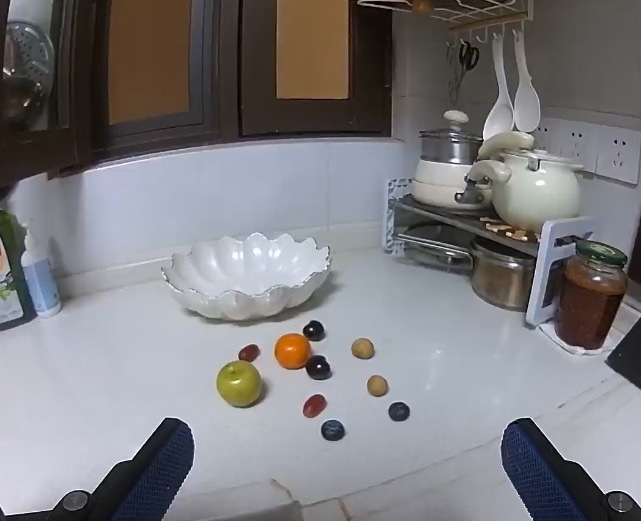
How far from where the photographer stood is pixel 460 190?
63.7cm

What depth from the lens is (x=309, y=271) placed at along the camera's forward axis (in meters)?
0.653

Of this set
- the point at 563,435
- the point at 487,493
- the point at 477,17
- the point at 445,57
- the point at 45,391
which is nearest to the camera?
the point at 487,493

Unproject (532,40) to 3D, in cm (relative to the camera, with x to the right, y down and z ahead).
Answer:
(39.9, -45.3, 56.5)

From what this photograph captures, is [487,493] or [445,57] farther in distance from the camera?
[445,57]

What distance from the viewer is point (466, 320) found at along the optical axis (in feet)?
1.774

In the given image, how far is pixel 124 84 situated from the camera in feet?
2.362

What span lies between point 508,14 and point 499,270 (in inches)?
18.50

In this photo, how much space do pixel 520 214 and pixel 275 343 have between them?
415mm

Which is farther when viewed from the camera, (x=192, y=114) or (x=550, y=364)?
(x=192, y=114)

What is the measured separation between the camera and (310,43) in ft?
2.492

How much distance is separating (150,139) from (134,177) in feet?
0.536

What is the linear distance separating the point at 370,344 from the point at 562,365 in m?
0.263

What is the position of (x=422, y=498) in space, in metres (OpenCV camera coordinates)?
(0.082, 0.192, 0.254)

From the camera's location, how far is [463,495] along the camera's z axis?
0.826 feet

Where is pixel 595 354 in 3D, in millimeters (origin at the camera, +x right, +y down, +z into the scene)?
(396, 125, 425)

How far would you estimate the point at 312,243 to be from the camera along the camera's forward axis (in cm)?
69.1

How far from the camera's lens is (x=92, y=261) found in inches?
26.82

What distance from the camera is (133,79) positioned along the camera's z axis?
72.4cm

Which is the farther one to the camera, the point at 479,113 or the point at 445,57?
the point at 445,57

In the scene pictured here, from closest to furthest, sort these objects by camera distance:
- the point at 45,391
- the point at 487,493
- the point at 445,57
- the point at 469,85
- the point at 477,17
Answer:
the point at 487,493 → the point at 45,391 → the point at 477,17 → the point at 469,85 → the point at 445,57

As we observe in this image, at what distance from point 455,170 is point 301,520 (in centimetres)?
59.8

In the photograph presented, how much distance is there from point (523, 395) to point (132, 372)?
0.486 m
